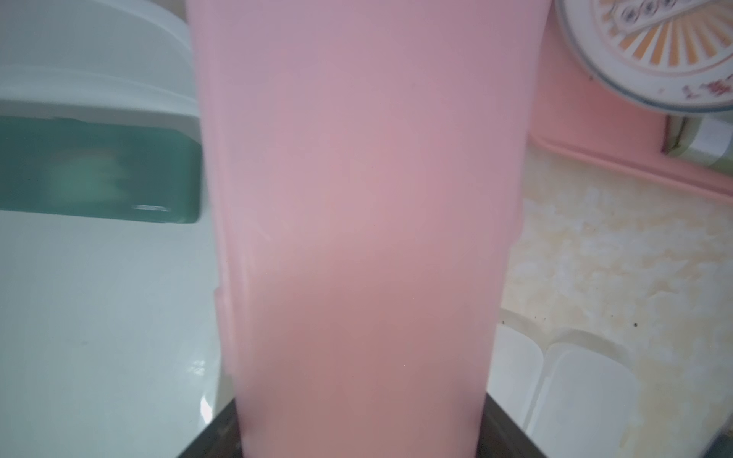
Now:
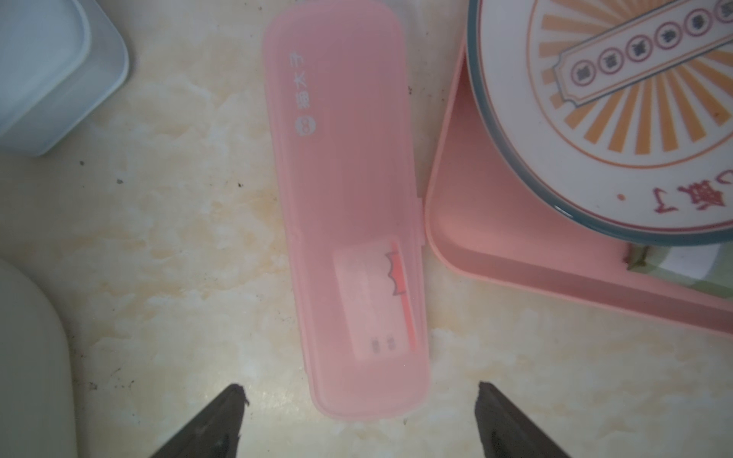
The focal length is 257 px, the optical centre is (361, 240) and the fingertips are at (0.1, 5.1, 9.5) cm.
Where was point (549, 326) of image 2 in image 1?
[607, 200]
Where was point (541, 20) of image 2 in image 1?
out of view
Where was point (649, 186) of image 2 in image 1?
[681, 84]
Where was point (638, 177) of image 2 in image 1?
[673, 77]
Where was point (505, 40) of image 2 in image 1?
out of view
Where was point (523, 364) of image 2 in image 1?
[588, 230]
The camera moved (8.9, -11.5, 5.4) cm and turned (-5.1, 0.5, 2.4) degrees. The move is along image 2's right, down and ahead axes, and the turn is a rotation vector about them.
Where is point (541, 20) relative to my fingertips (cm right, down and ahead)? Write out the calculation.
Match in image 1: out of view, so can't triangulate
Estimated depth ≈ 13.1 cm
Right of the camera ≈ 9.2 cm
Down from the camera ≈ -10.5 cm
From the fingertips = (right, down, depth) − fingertips = (9.2, -10.5, 13.1) − (0.1, 5.1, 9.5) = (9.1, -15.6, 3.6) cm
Between the fingers? no
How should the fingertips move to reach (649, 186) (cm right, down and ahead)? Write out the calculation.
Match in image 1: (681, 84)
Lens distortion: small, but non-square pixels can throw off triangulation
Estimated depth ≈ 13.8 cm
Right of the camera = (x − centre x) × depth ÷ focal length = (649 − 361) × 13.8 ÷ 257 = 15.5 cm
Down from the camera = (y − centre y) × depth ÷ focal length = (186 − 240) × 13.8 ÷ 257 = -2.9 cm
From the fingertips = (right, down, depth) − fingertips = (15.5, -2.9, 13.8) − (0.1, 5.1, 9.5) = (15.4, -8.0, 4.3) cm
Between the fingers? no
